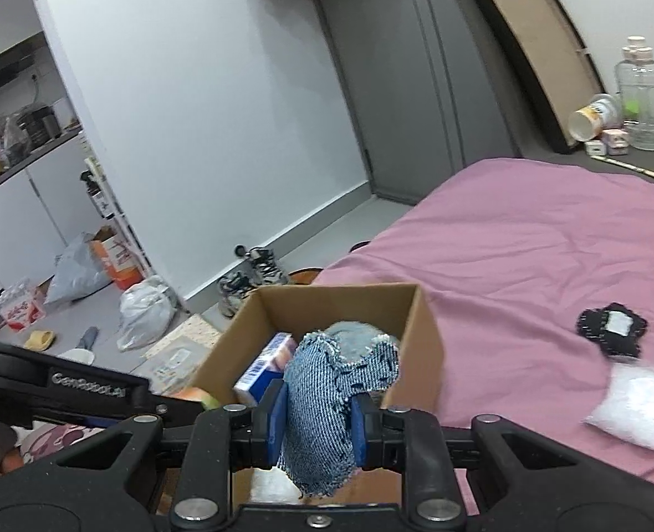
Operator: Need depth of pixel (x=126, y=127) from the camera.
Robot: 113.9 centimeters.
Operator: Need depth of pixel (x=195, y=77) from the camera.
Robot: 121.7 centimeters.
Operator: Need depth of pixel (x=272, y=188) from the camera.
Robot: 150.5 centimeters.
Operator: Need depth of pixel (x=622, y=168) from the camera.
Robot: 57.1 centimeters.
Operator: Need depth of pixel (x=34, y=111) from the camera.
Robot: 194.3 centimeters.
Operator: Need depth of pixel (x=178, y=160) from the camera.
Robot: 127.5 centimeters.
